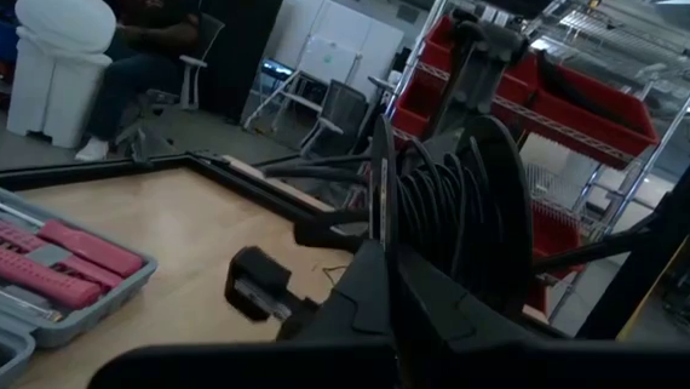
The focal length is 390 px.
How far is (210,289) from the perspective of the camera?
40.6 centimetres

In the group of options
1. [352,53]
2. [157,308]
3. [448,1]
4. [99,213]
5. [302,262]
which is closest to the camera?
[157,308]

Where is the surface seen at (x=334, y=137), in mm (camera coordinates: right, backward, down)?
(-87, -3369, -487)

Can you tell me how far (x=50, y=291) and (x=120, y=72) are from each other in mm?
2529

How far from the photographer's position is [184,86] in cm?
284.8

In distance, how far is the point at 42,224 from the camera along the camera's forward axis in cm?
35.4

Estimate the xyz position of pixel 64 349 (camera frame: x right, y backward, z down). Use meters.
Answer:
(-0.194, -0.275, 0.108)

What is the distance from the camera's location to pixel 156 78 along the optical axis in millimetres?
2596

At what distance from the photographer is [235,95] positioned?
13.280 ft

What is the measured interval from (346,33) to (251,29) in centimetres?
113.1

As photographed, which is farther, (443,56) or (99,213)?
(443,56)

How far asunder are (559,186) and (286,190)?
2025 millimetres

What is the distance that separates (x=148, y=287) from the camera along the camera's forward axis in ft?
1.208

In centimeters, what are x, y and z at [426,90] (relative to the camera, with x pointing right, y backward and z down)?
(38.7, -184.1, -49.2)

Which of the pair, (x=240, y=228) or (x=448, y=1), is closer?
(x=240, y=228)

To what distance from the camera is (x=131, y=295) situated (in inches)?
13.46

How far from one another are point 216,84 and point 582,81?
3.230 m

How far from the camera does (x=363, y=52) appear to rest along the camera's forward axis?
4.482 m

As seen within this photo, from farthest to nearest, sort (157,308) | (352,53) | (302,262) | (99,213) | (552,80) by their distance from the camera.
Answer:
(352,53) > (552,80) > (302,262) > (99,213) > (157,308)

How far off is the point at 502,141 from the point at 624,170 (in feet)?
6.699

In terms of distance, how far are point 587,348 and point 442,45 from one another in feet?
6.414

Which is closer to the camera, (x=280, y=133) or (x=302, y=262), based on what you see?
(x=302, y=262)

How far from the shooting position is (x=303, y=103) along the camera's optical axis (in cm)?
466.1
